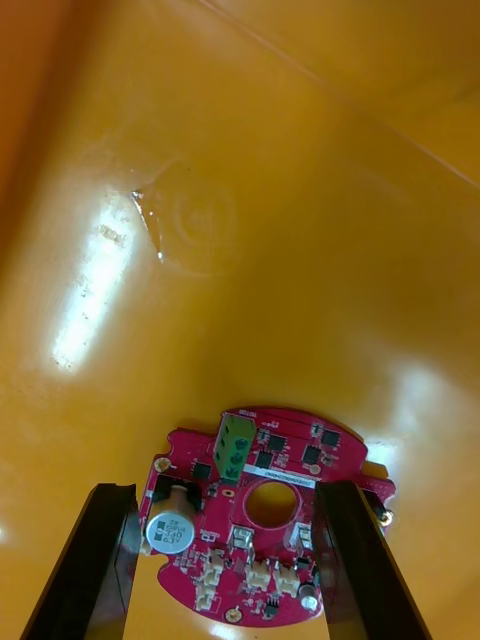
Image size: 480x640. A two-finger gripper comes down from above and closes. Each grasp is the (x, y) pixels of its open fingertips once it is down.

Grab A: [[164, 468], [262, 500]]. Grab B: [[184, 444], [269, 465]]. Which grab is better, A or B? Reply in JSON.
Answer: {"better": "B", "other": "slips"}

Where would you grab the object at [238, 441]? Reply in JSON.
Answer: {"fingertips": [[187, 427], [279, 454]]}

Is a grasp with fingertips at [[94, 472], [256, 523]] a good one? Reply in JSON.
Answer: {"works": true}

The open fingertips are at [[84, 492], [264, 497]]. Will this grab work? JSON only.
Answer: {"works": true}

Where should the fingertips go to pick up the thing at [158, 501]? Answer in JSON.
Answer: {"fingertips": [[119, 500], [229, 514]]}

